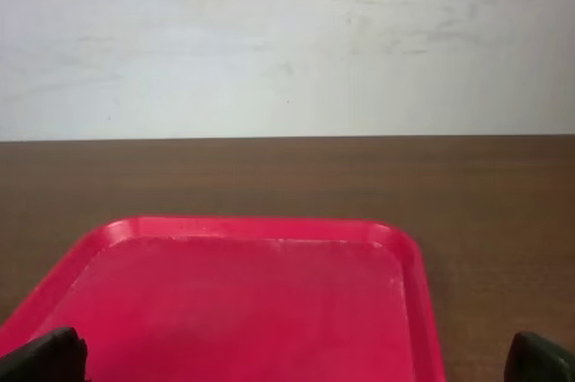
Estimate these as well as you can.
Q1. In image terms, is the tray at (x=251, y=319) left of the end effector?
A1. yes

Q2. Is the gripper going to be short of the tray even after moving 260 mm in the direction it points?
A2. no

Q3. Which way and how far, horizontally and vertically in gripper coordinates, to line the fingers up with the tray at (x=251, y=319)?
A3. left 31 mm, down 153 mm

